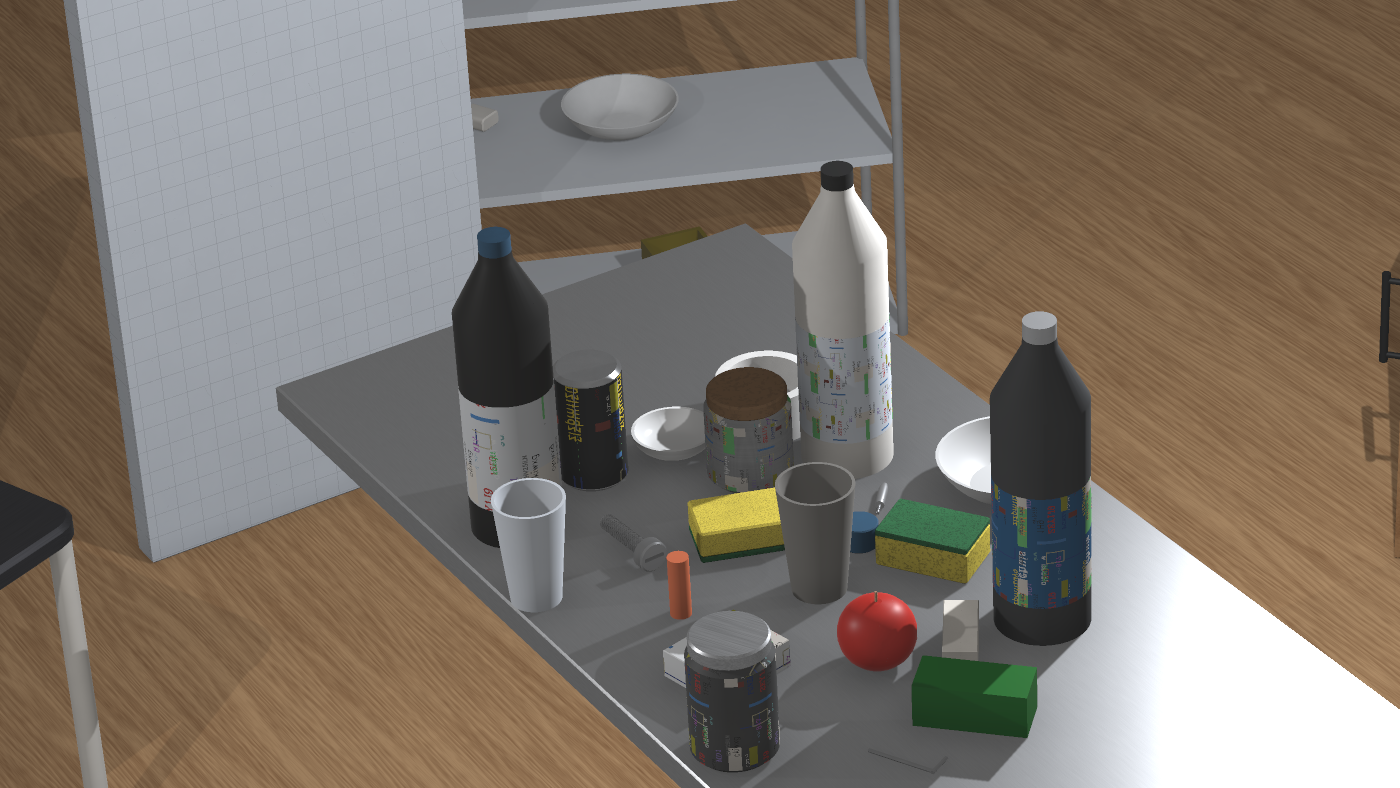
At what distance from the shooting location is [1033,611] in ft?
12.961

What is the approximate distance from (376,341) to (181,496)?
325 mm

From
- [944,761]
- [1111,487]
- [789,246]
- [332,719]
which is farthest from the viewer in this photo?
[789,246]

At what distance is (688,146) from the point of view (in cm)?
608.8

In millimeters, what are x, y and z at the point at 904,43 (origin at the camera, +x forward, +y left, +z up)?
(6937, -318, 545)

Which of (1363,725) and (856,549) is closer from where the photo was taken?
(1363,725)

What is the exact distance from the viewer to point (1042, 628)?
3959 millimetres

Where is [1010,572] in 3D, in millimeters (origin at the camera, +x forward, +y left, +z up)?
(3941, -274, -158)

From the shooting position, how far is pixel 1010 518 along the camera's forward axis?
3910mm

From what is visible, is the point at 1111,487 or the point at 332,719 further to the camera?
the point at 1111,487

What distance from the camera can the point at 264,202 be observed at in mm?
5635

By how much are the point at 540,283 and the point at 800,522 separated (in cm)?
237.8

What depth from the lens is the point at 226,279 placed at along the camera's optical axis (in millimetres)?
5655

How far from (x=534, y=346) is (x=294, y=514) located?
74.14 inches

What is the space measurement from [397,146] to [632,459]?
152.7 cm

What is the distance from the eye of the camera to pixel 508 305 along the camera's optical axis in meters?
4.020

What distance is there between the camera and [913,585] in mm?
4059

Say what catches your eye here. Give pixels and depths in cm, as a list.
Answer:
- sponge (736, 525): 409.9 cm
- cup (816, 528): 398.8 cm
